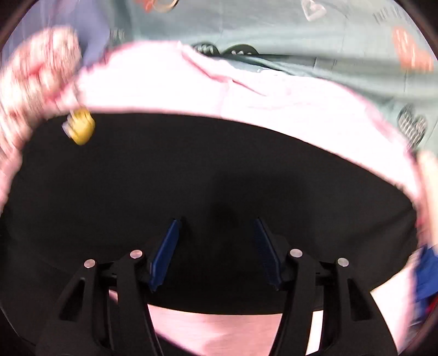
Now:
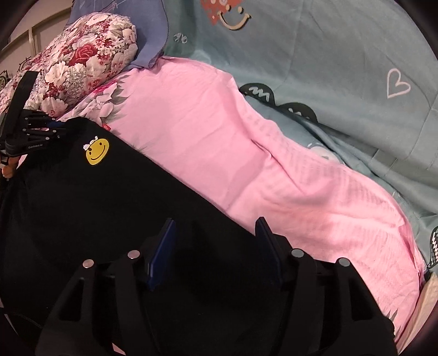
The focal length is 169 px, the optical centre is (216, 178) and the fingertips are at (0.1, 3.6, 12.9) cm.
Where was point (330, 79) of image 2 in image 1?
[257, 21]
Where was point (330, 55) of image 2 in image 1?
[252, 4]
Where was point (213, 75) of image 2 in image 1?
[160, 47]
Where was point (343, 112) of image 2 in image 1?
[277, 39]
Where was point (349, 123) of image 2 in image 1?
[285, 46]
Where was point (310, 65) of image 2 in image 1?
[238, 16]
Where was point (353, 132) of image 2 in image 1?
[291, 51]
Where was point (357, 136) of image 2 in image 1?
[295, 53]
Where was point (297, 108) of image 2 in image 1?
[238, 48]
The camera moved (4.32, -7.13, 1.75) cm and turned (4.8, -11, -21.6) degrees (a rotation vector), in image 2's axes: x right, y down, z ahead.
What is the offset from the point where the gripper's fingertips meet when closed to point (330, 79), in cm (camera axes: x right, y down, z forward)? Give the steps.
Match in image 1: (257, 21)
Lens distortion: too large to triangulate
Depth by eye ≈ 17.6 cm
Right of the camera ≈ 16.8 cm
Down from the camera ≈ -14.7 cm
From the fingertips = (right, down, depth) - fingertips = (16.8, -14.7, 17.6) - (0.1, 3.6, 12.9) = (16.7, -18.3, 4.7) cm
If I closed now, would that point be between the fingertips? no
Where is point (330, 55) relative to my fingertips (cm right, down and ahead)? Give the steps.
Match in image 1: (252, 4)
Lens distortion: too large to triangulate
Depth by eye ≈ 15.0 cm
Right of the camera ≈ 16.1 cm
Down from the camera ≈ -17.5 cm
From the fingertips = (right, down, depth) - fingertips = (16.1, -17.5, 15.0) - (0.1, 3.6, 12.9) = (16.0, -21.1, 2.1) cm
If I closed now, would that point be between the fingertips? no
